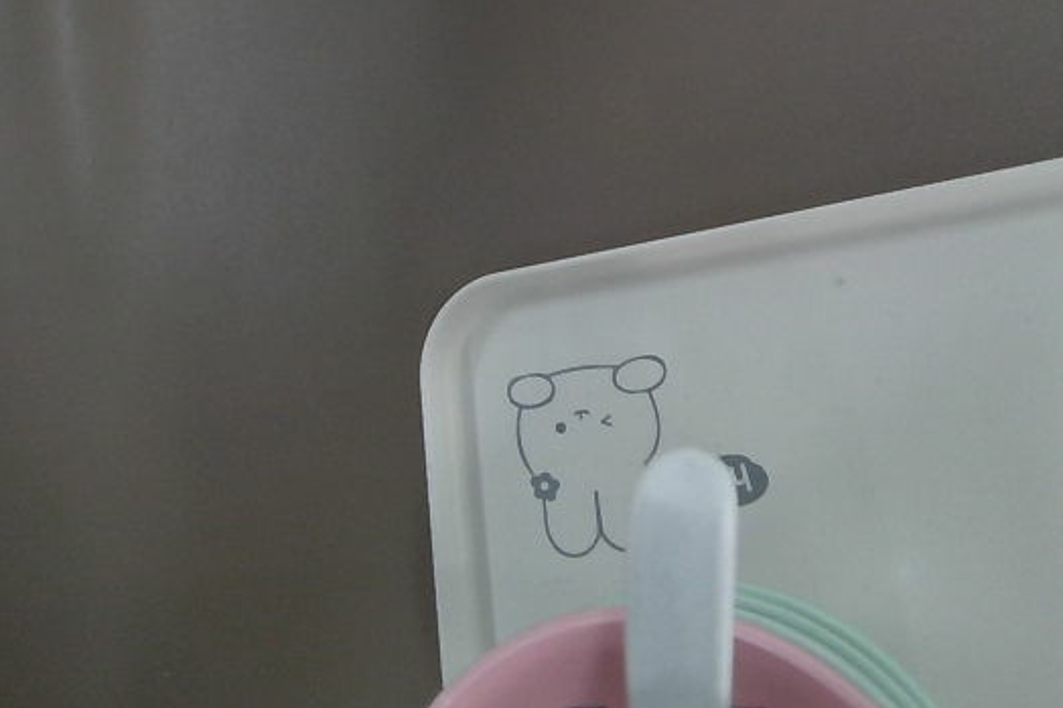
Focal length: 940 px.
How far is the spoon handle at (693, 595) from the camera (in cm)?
16.2
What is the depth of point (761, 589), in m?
0.288
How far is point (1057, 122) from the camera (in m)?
0.275
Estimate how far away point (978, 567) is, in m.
0.265
